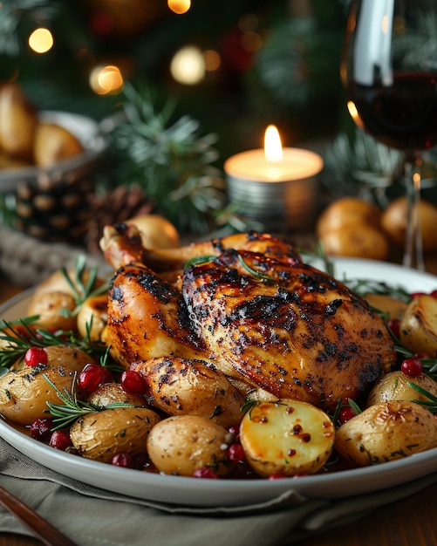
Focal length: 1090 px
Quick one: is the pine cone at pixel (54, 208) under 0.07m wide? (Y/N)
Y
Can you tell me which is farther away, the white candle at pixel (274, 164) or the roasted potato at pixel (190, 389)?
Looks like the white candle.
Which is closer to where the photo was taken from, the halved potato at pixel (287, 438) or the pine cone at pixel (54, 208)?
the halved potato
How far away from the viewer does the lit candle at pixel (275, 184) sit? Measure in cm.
I'd estimate 85.8cm.
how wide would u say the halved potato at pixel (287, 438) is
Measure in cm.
4.7cm wide.
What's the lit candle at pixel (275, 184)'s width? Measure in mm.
The lit candle at pixel (275, 184): about 79mm.
